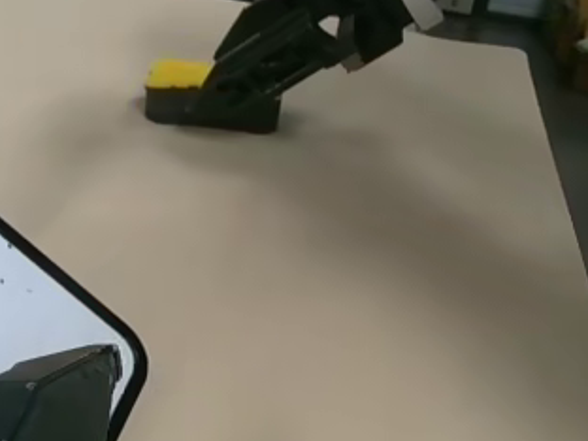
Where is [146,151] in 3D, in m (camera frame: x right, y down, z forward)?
(-0.071, -0.032, 0.365)

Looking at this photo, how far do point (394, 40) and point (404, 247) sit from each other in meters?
0.10

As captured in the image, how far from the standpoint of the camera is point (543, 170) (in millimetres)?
404

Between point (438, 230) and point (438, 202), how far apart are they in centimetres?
2.5

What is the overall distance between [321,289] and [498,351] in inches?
2.80

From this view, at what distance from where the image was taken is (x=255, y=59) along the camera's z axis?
361 millimetres

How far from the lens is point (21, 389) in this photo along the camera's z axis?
74mm

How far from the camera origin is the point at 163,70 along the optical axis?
40.2cm

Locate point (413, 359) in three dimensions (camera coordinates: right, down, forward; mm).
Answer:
(43, 50, 261)

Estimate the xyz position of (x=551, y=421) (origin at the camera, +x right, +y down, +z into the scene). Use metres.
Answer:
(0.088, 0.068, 0.245)

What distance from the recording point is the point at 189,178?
0.35m

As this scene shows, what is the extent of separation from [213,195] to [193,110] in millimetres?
74

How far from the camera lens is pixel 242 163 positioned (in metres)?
0.36

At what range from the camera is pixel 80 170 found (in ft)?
1.12

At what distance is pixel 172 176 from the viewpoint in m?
0.35

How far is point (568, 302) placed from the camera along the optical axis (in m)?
0.31
